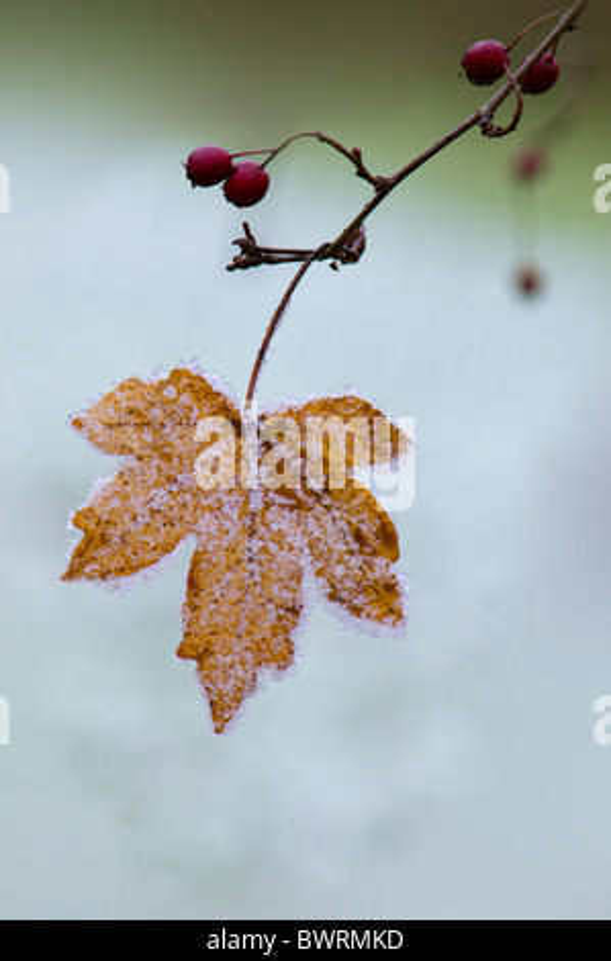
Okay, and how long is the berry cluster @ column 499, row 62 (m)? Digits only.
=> 0.019
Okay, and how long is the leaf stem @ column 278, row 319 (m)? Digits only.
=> 0.031
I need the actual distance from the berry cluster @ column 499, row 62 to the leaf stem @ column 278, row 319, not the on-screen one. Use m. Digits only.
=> 0.078
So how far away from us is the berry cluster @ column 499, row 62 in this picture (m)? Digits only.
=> 0.324
